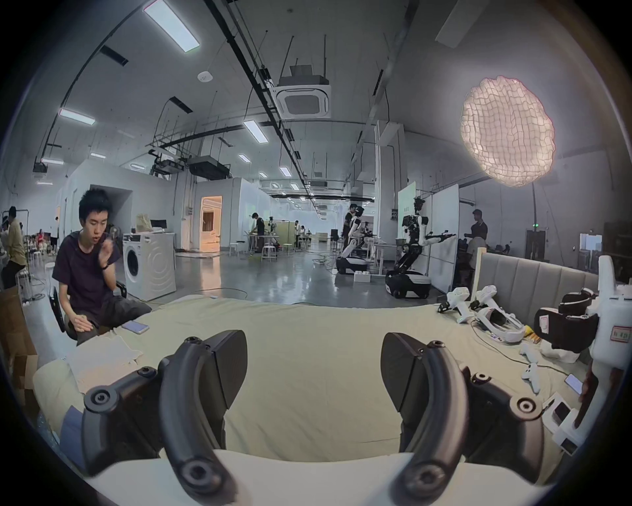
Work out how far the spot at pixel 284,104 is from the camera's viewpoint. 261 cm.
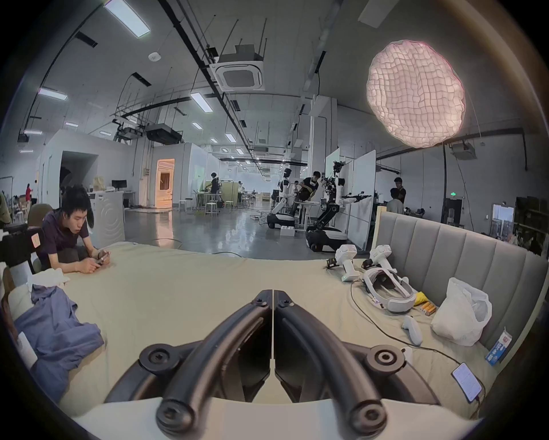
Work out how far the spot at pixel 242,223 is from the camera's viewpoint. 444 cm.
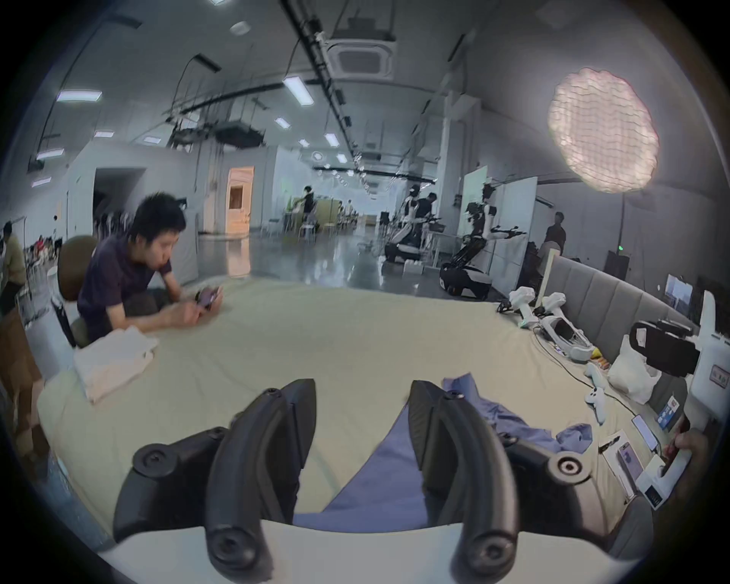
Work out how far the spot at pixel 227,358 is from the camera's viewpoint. 46 cm.
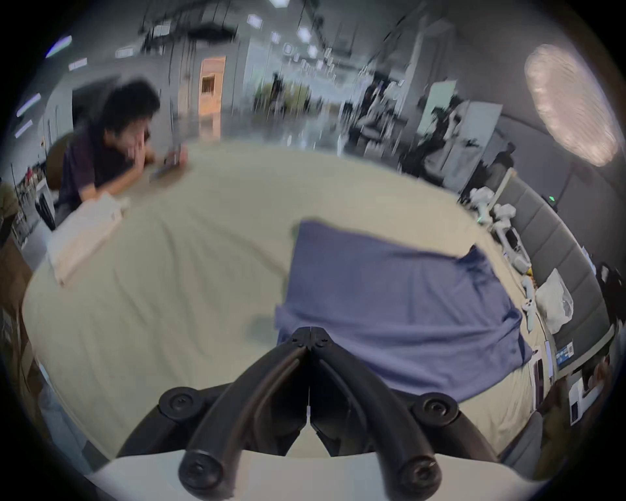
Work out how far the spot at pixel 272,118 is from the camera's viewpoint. 420 cm.
